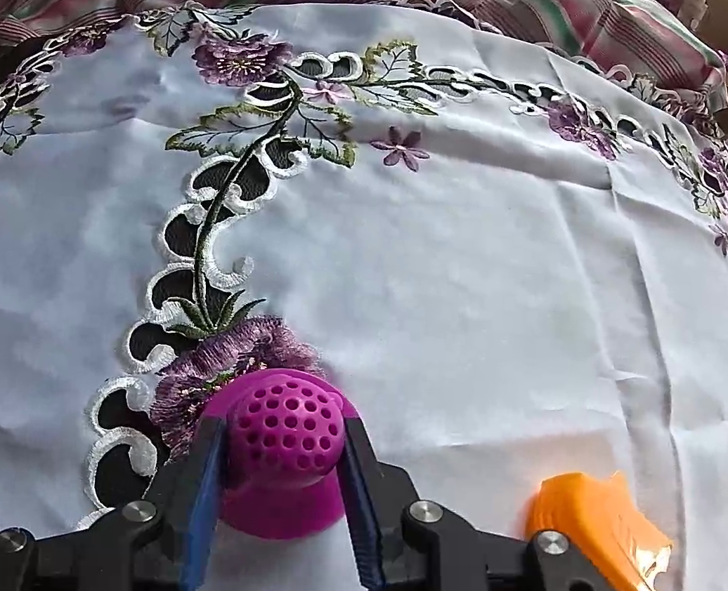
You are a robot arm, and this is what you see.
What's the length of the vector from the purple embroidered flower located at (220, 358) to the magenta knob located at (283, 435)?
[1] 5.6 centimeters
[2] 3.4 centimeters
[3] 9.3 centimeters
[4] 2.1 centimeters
1
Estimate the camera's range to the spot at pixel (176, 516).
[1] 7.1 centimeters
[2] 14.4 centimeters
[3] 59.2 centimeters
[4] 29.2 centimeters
1
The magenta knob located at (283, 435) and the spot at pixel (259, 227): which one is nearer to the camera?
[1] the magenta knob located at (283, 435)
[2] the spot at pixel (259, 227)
1
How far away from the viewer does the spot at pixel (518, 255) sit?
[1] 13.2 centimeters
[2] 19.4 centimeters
2
